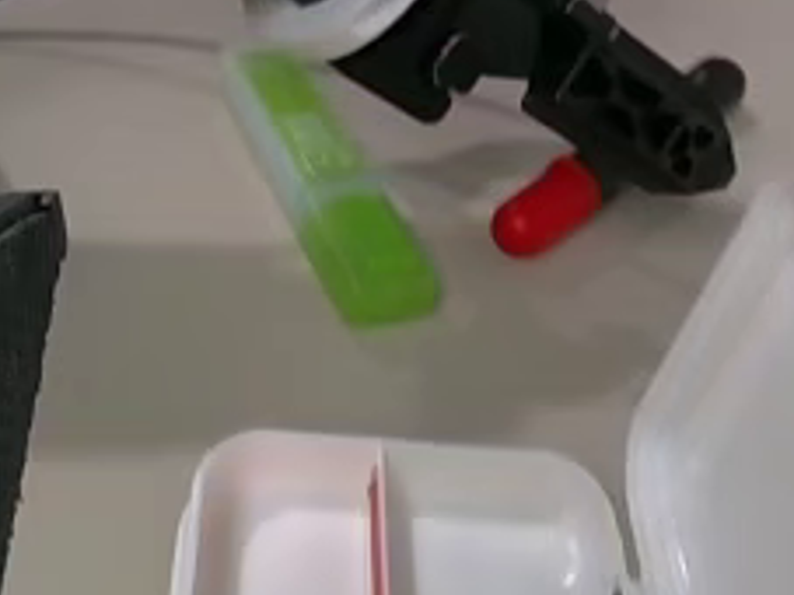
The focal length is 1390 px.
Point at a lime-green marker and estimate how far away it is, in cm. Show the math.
Location: (334, 187)
Edge pixels: (285, 212), (366, 163)
Apparent size = sqrt((366 - 285)^2 + (212 - 163)^2) = 95 px
True size ≈ 2.8 cm
Depth = focal length * true size / apparent size = 1390 * 2.8 / 95 = 41.0 cm
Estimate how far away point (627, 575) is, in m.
0.30
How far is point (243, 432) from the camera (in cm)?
32.4
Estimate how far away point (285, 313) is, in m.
0.36
